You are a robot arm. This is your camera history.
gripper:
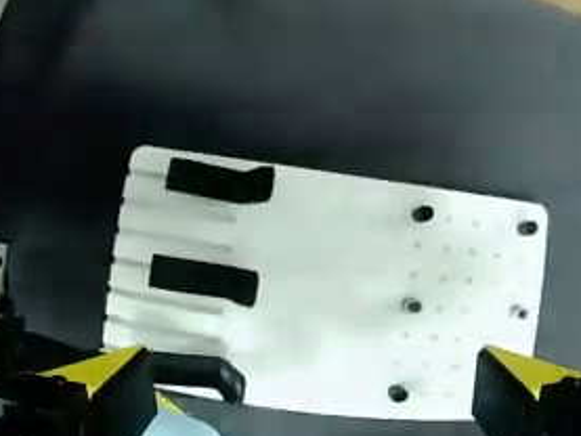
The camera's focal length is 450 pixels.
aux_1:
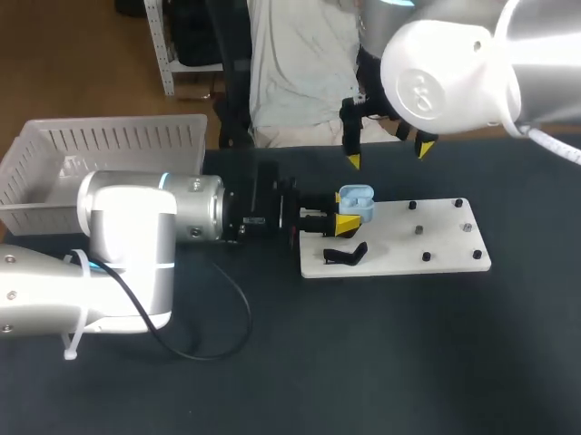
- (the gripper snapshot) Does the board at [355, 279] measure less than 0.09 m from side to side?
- No.
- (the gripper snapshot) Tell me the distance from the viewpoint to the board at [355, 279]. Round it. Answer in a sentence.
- The depth of the board at [355, 279] is 0.28 m.
